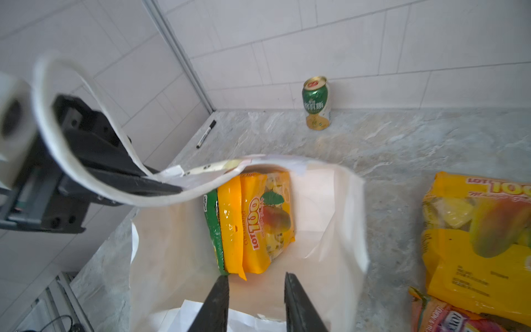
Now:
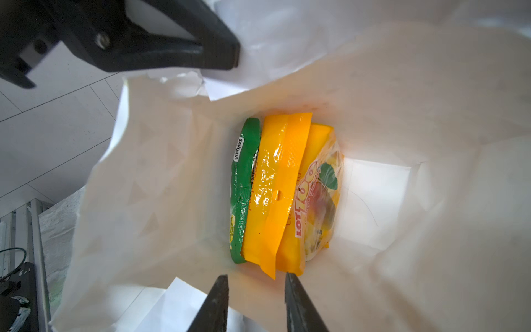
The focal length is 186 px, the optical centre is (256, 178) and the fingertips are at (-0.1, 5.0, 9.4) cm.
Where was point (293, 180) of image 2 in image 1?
[239, 218]
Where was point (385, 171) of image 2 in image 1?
[319, 174]
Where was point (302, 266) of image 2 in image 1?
[267, 266]
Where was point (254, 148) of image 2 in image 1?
[215, 200]
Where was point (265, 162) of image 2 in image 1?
[223, 208]
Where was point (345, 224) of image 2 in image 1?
[303, 219]
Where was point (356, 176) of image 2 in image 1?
[302, 182]
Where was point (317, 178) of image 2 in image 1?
[262, 204]
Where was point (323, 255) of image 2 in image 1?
[290, 248]
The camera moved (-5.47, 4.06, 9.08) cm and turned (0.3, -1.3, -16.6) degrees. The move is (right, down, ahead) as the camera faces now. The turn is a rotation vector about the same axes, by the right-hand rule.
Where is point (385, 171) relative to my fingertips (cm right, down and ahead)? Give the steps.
Same point in image 1: (319, 174)
Lens distortion: small
Corrected for the turn = (319, 174) rotated by (-0.3, 1.3, 16.6) degrees = (322, 194)
Parallax in x = 322 - 385 = -63 px
Pixels from centre = 322 - 256 = 66 px
Depth = (focal length * move right - pixels from centre * move ahead) / parallax = (186 * (-5.47) - 66 * 9.08) / (-63) = (-1017.42 - 599.28) / (-63) = -1616.7 / (-63) = 25.7 cm
Right of the camera = (x - centre x) * depth / focal length = (385 - 256) * 25.7 / 186 = 17.8 cm
Down from the camera = (y - centre y) * depth / focal length = (171 - 178) * 25.7 / 186 = -1.0 cm
Offset = (right, down, depth) - fingertips = (17.8, -1.0, 25.7) - (-0.1, 5.0, 9.4) = (17.9, -6.0, 16.3) cm
If I closed now, would that point be between the fingertips? no
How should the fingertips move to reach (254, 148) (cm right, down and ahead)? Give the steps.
Same point in image 1: (215, 200)
Lens distortion: small, but non-square pixels can throw off triangulation
Depth: about 16.5 cm
Right of the camera: about -0.1 cm
Down from the camera: about -2.4 cm
Offset = (right, down, depth) - fingertips = (-0.1, -2.4, 16.5) - (-0.1, 5.0, 9.4) = (0.0, -7.4, 7.1) cm
If I closed now, would that point be between the fingertips? no
